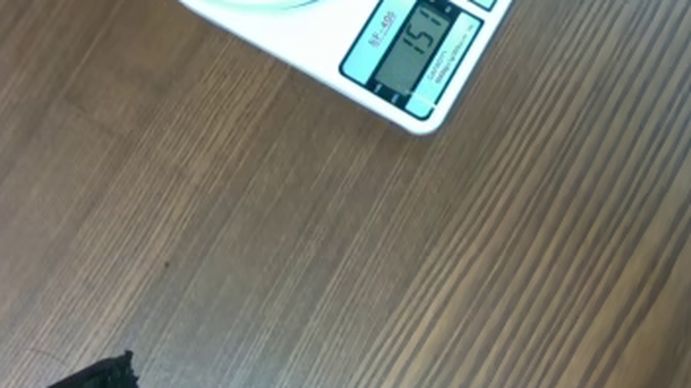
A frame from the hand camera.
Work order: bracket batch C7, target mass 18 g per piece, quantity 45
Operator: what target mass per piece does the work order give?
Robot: 18 g
Operator: Could you work out the distance between the display at [418, 38] and the point at [67, 111] in millimetres? Reply in plain English.
Robot: approx 199 mm
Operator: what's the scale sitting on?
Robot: A brown wood-grain surface
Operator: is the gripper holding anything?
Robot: Nothing can be seen held or touched by a gripper in this view.
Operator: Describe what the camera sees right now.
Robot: A white digital scale with a lit-up or reflective screen and pale blue panels sits on a brown wood-grain surface, cut off by the top of the frame. A small dark object pokes in at the bottom left corner. The rest of the surface is bare apart from a tiny dark speck.
